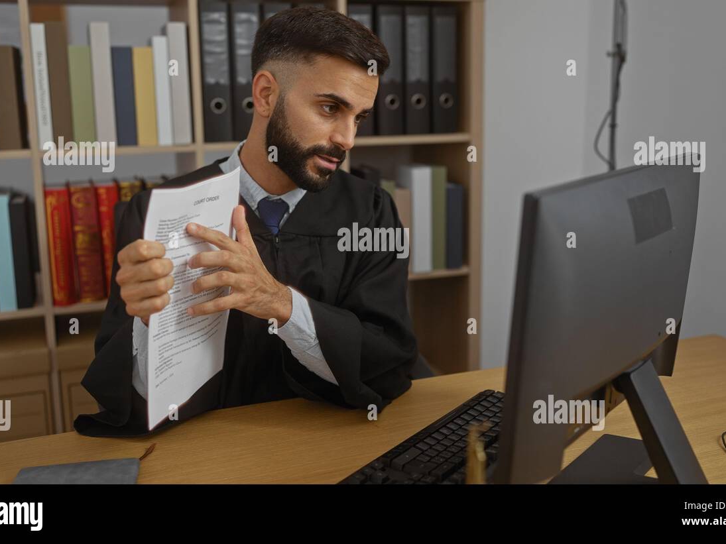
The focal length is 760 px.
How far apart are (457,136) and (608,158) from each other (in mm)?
739

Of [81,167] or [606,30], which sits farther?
[606,30]

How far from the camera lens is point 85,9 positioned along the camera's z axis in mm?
2538

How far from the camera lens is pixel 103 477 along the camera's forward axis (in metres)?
1.13

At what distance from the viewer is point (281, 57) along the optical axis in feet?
5.46

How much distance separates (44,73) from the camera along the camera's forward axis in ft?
7.24

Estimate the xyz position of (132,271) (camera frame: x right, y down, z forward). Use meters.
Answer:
(-0.31, 0.00, 1.02)

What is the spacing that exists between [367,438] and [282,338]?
0.24m

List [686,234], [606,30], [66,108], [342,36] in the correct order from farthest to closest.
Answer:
[606,30]
[66,108]
[342,36]
[686,234]

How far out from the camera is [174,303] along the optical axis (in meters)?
1.08

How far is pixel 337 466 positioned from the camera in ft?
3.94

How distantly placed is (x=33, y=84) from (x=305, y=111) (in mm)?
1005

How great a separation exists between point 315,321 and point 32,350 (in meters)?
1.32

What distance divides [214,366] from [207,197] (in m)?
0.31

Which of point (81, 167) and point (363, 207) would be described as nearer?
point (363, 207)

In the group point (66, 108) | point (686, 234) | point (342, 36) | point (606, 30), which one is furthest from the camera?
point (606, 30)

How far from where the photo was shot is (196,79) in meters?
2.34

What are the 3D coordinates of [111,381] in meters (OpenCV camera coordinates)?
(-0.43, 0.19, 1.31)

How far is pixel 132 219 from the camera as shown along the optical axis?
5.47ft

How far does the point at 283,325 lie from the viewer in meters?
1.36

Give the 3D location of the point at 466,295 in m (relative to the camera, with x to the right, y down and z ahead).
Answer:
(0.39, 0.09, 2.82)
